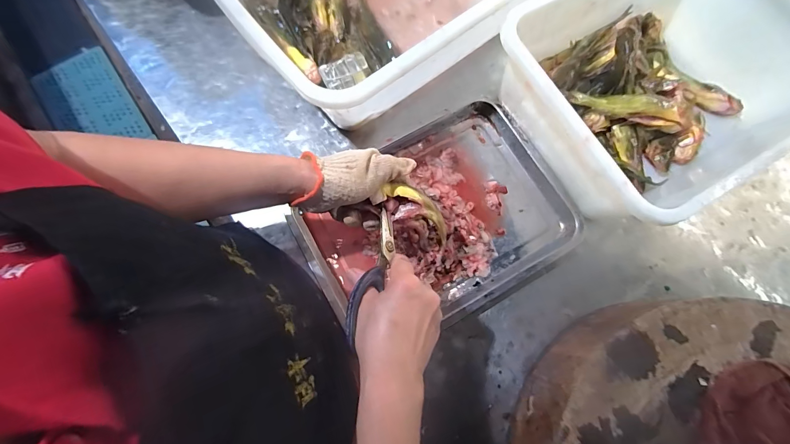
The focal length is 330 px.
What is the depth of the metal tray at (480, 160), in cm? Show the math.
Opposite edges: (323, 292), (540, 159)
True size ~ 34.5 cm
Size in the image = sqrt((540 - 323)**2 + (292 - 159)**2) = 255 px
Depth = focal length * true size / size in the image = 330 * 34.5 / 255 = 44.6 cm
